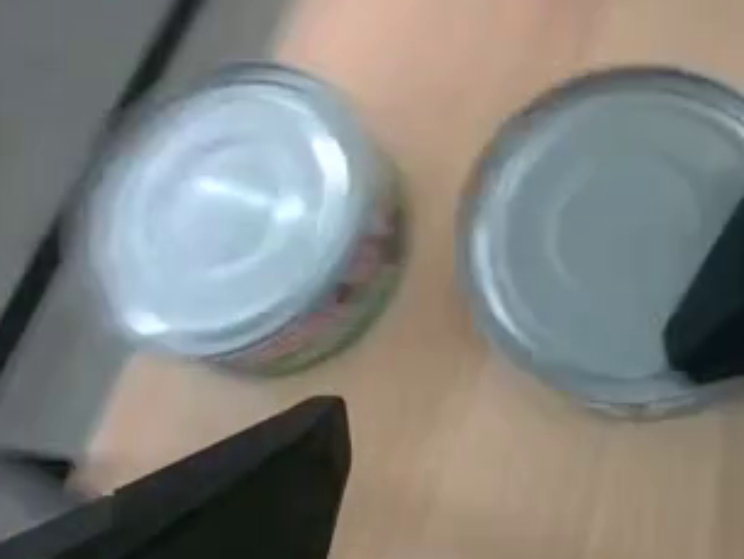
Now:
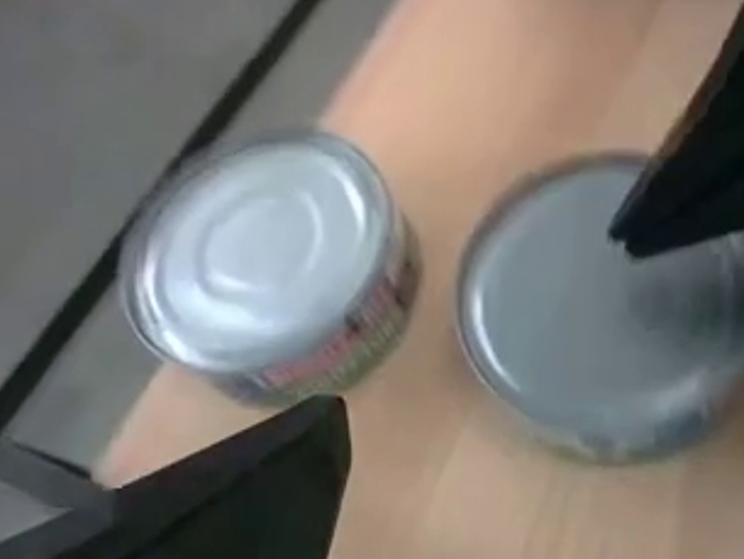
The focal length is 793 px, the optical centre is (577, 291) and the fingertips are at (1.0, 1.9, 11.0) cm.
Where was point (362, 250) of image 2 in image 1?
[343, 206]
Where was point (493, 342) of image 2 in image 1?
[503, 290]
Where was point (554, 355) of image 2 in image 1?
[574, 311]
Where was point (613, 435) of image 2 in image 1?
[643, 396]
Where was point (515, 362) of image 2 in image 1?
[530, 311]
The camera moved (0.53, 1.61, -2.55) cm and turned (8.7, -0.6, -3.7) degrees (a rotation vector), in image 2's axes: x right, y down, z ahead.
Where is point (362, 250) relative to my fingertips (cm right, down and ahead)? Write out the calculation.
In image 1: (343, 206)
Lens distortion: small
With the camera's turn undone = (343, 206) rotated by (-8.7, 0.6, 3.7) degrees = (355, 312)
Disparity in y = 312 - 250 = 62 px
Pixels from centre = 312 - 291 = 21 px
Depth = (focal length * move down - pixels from centre * move ahead) / disparity = (793 * 1.61 - 21 * (-2.55)) / 62 = (1276.73 - (-53.55)) / 62 = 1330.28 / 62 = 21.5 cm
Right of the camera = (x - centre x) * depth / focal length = (362 - 577) * 21.5 / 793 = -5.8 cm
Down from the camera = (y - centre y) * depth / focal length = (250 - 291) * 21.5 / 793 = -1.1 cm
Offset = (right, down, depth) - fingertips = (-5.8, -1.1, 21.5) - (1.0, 1.9, 11.0) = (-6.8, -3.0, 10.5) cm
If I closed now, would that point be between the fingertips? no
